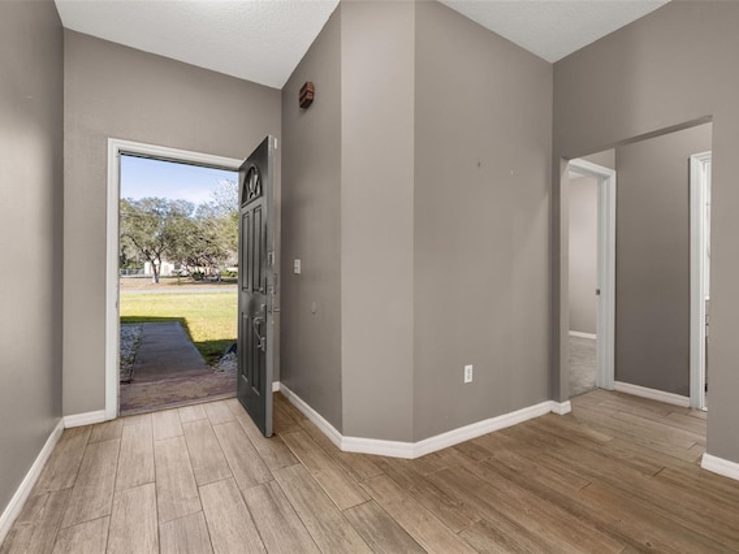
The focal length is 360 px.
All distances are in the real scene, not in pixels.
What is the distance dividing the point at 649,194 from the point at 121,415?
4.92m

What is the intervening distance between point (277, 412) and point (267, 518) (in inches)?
50.0

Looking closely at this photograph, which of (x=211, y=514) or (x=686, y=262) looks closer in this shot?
(x=211, y=514)

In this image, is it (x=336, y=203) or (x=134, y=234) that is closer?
(x=336, y=203)

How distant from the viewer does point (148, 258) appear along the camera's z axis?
8942 millimetres

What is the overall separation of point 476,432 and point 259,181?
2416 millimetres

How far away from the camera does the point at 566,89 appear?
2.90 meters

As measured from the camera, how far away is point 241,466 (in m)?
2.13

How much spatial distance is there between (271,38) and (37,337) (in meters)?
2.52

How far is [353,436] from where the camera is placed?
2307 mm

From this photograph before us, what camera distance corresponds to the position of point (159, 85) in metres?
2.96

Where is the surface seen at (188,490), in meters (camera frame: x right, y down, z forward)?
(-0.95, 1.12, 1.90)

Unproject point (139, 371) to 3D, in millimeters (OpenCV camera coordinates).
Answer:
(-2722, 1119, 4295)

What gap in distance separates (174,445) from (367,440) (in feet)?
4.21

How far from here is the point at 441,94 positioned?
2.33 m

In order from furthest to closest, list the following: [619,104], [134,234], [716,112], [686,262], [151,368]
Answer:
[134,234]
[151,368]
[686,262]
[619,104]
[716,112]

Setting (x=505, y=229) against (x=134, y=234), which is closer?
(x=505, y=229)

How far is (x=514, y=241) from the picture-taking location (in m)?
2.74

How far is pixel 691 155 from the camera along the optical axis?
9.90ft

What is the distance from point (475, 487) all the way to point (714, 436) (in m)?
1.48

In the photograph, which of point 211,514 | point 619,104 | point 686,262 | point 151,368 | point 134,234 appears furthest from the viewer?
point 134,234

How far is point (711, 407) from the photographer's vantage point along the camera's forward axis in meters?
2.10

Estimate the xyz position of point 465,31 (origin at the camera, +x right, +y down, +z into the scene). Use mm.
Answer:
(660, -1689, 2459)
